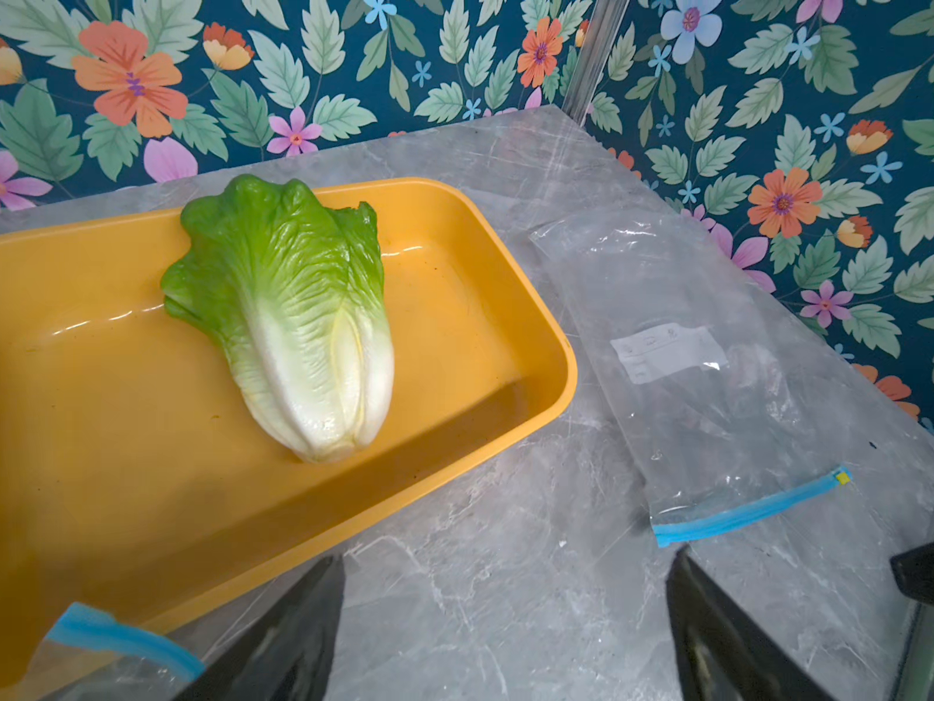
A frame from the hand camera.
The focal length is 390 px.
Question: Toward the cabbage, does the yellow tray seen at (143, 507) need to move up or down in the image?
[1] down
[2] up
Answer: [2]

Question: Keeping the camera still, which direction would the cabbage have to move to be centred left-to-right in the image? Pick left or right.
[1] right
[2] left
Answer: [1]

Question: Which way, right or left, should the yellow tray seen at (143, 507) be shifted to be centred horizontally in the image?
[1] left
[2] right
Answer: [2]

